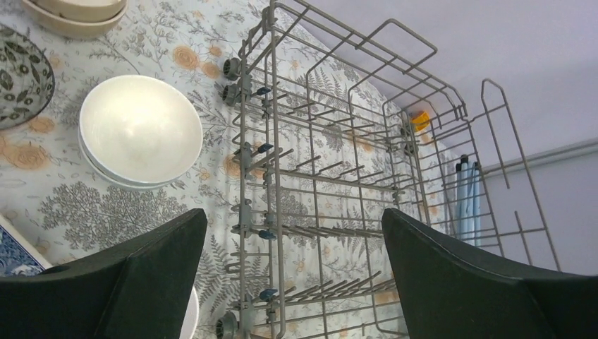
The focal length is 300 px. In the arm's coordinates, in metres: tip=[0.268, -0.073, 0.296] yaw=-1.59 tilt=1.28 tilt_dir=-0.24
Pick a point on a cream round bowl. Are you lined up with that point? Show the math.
Cream round bowl: at (75, 30)
Where the gripper would land if lowered vertically: (157, 251)
Error right in the picture ≈ -0.130 m
Error up in the picture ≈ 0.232 m
Picture right, in the arm's axes = (cos(yaw), sin(yaw)) = (cos(-1.59), sin(-1.59)) = (-0.019, -1.000)
Picture up, in the arm's axes = (-sin(yaw), cos(yaw)) = (1.000, -0.019)
Move = error right * picture right + error up * picture up = -0.130 * (-0.019, -1.000) + 0.232 * (1.000, -0.019) = (0.234, 0.126) m
Goal = tip + move = (0.268, -0.073) + (0.234, 0.126) = (0.502, 0.053) m
Length of the move = sqrt(0.234^2 + 0.126^2) = 0.266 m
Lined up (within 0.02 m)? 0.266 >= 0.02, so no
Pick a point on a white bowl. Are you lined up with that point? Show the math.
White bowl: at (139, 123)
Where the gripper would land if lowered vertically: (157, 251)
Error right in the picture ≈ -0.051 m
Error up in the picture ≈ 0.133 m
Picture right, in the arm's axes = (cos(yaw), sin(yaw)) = (cos(-1.59), sin(-1.59)) = (-0.019, -1.000)
Picture up, in the arm's axes = (-sin(yaw), cos(yaw)) = (1.000, -0.019)
Move = error right * picture right + error up * picture up = -0.051 * (-0.019, -1.000) + 0.133 * (1.000, -0.019) = (0.134, 0.048) m
Goal = tip + move = (0.268, -0.073) + (0.134, 0.048) = (0.402, -0.025) m
Length of the move = sqrt(0.134^2 + 0.048^2) = 0.142 m
Lined up (within 0.02 m)? 0.142 >= 0.02, so no
